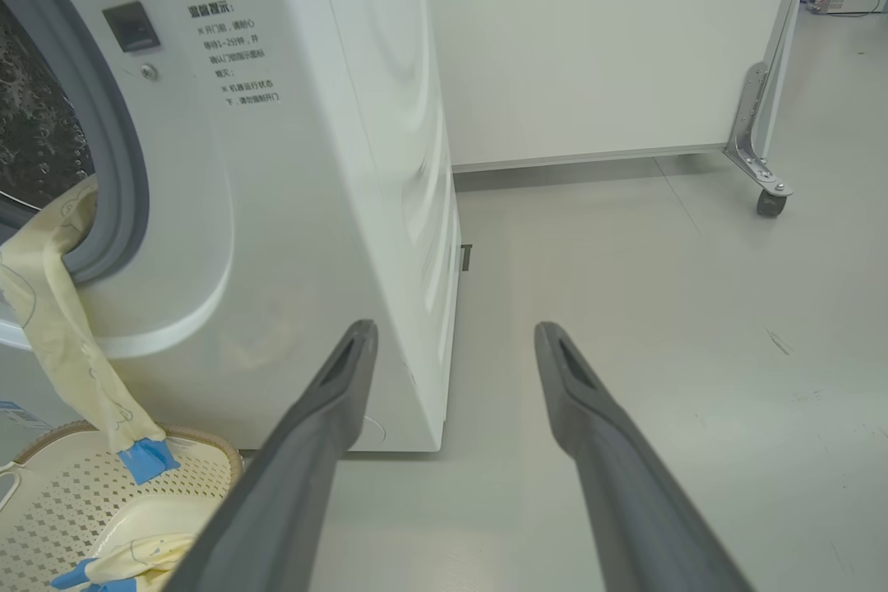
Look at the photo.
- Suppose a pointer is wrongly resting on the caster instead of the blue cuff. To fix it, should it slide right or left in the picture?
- left
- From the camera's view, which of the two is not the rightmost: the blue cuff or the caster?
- the blue cuff
